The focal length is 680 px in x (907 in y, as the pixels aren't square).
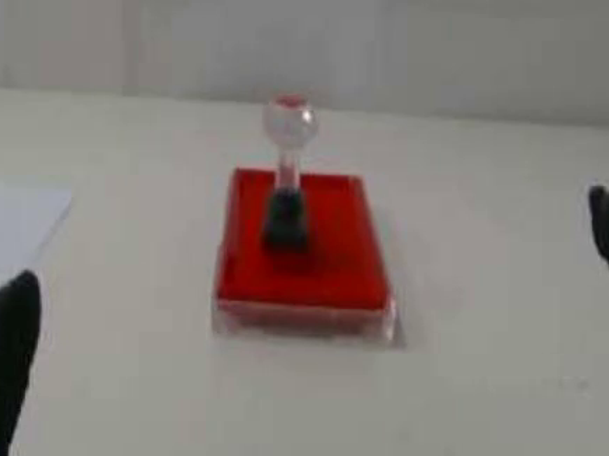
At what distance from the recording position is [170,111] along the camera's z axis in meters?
0.572

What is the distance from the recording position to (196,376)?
0.985ft

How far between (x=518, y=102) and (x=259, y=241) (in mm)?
342

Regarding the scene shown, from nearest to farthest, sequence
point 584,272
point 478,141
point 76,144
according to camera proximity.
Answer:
point 584,272 < point 76,144 < point 478,141

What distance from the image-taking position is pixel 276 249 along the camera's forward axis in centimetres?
36.4

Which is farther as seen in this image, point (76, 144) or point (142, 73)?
point (142, 73)

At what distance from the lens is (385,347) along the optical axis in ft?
1.080

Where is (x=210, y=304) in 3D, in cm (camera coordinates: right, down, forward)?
(-4.8, 2.9, 34.7)

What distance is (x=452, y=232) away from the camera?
437mm

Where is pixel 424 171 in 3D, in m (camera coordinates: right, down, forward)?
(0.090, -0.033, 0.516)

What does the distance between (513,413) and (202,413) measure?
13.1cm

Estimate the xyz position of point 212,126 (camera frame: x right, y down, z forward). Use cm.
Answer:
(-7.6, -6.2, 54.9)

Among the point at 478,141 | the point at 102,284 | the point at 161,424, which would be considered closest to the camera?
the point at 161,424

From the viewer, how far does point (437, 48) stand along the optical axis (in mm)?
601

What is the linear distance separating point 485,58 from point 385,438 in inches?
15.42

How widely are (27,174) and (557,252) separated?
0.345m

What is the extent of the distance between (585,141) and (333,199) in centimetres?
28.8

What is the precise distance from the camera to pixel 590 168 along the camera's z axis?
0.549m

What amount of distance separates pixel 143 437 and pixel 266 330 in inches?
3.16

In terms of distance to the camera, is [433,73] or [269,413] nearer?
[269,413]

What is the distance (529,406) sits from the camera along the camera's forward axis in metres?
0.304

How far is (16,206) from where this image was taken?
1.346 ft

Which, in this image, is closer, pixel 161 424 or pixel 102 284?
pixel 161 424
